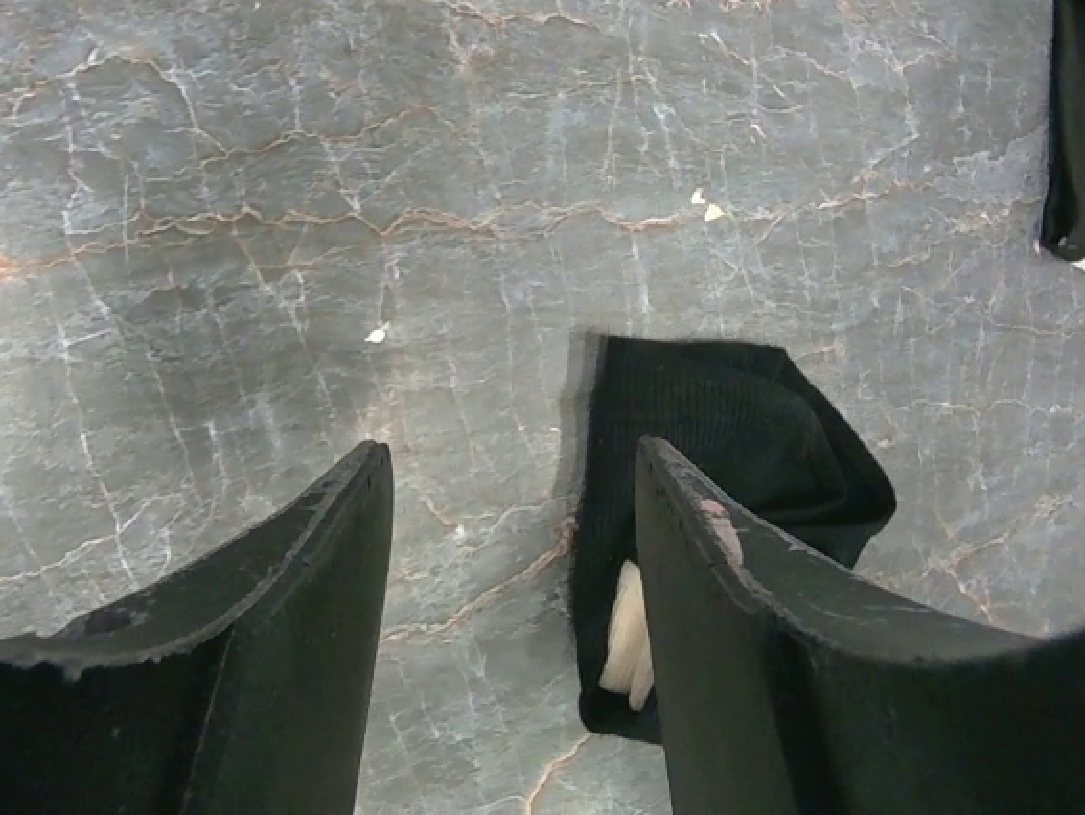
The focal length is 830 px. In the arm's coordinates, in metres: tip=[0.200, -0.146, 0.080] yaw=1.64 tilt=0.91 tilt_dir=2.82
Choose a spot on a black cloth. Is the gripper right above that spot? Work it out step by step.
Black cloth: at (721, 397)
Where the gripper would land: (390, 413)
Error right in the image ≈ 0.098 m
Error up in the image ≈ 0.000 m
Image right, in the arm's axes = (cos(yaw), sin(yaw)) = (cos(1.64), sin(1.64)) = (-0.069, 0.998)
Image up, in the arm's axes = (-sin(yaw), cos(yaw)) = (-0.998, -0.069)
Move = error right × image right + error up × image up = 0.098 × (-0.069, 0.998) + 0.000 × (-0.998, -0.069) = (-0.007, 0.098) m
Target = tip + move = (0.200, -0.146) + (-0.007, 0.098) = (0.193, -0.048) m
Distance to move = √((-0.007)² + 0.098²) = 0.098 m
Lined up (within 0.02 m)? 0.098 ≥ 0.02, so no
